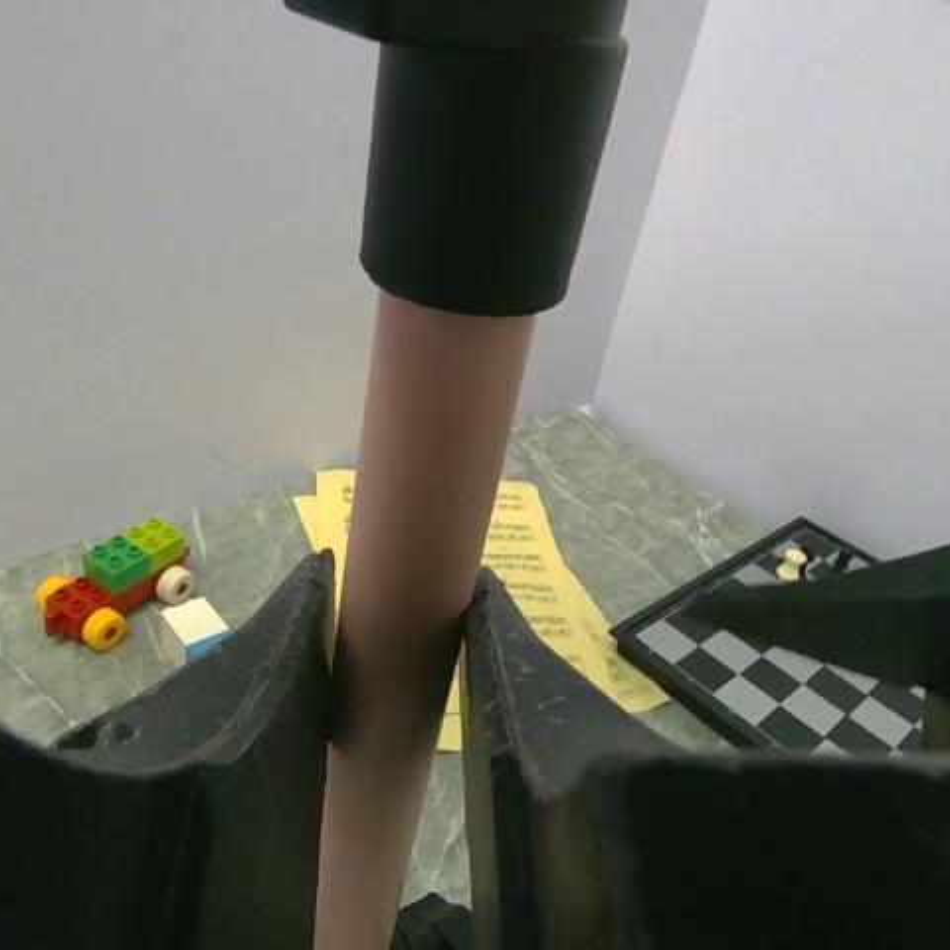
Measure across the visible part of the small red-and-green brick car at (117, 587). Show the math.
Real span ≈ 10.8 cm
Endpoints: (46, 633), (184, 545)
Span in pixels = √((184 − 46)² + (633 − 545)²) = 164 px
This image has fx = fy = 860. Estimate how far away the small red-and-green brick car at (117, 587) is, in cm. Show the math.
Depth = focal length × real span ÷ span in pixels = 860 × 10.8 ÷ 164 = 56.6 cm
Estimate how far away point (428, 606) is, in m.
0.121
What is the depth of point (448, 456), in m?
0.109
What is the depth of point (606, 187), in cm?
85.4
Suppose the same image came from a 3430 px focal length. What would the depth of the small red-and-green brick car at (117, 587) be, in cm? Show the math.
Depth = focal length × real span ÷ span in pixels = 3430 × 10.8 ÷ 164 = 225.9 cm
